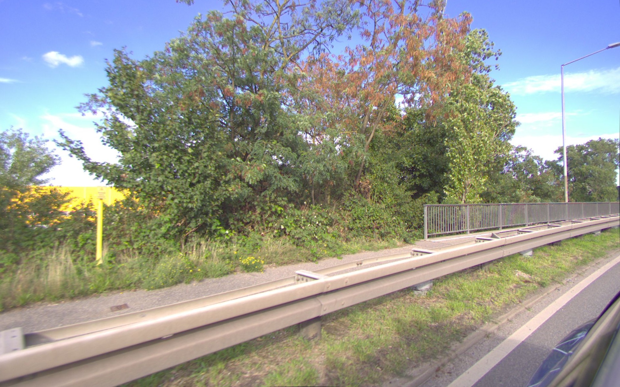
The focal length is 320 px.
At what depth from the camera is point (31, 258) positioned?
4.99m

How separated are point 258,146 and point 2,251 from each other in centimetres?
499

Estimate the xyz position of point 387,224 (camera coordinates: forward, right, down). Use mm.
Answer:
(9750, 2497, 1010)

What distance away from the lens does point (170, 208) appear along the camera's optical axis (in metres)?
6.01

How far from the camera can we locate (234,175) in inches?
272

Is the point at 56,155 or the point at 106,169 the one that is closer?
the point at 106,169

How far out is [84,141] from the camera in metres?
5.70

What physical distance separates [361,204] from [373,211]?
0.41 metres

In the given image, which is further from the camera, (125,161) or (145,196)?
(145,196)

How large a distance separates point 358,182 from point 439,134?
912cm

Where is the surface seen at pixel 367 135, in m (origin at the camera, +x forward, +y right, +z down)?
(9.43, 1.81, -1.54)

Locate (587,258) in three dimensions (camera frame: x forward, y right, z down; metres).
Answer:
(6.70, 5.89, 1.38)

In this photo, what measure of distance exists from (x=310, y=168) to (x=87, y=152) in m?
5.07

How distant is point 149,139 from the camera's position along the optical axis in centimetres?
586

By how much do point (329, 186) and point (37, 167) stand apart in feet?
46.9

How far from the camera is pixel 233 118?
8.29 meters

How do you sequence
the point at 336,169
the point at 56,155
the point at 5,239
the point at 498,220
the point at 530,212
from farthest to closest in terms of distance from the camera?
the point at 56,155, the point at 530,212, the point at 498,220, the point at 336,169, the point at 5,239

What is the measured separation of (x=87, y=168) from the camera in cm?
572

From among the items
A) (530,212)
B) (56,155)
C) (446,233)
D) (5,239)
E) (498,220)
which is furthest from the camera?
(56,155)

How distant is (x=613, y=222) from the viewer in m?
10.0

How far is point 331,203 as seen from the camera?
10019 millimetres

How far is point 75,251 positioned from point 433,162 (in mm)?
14377
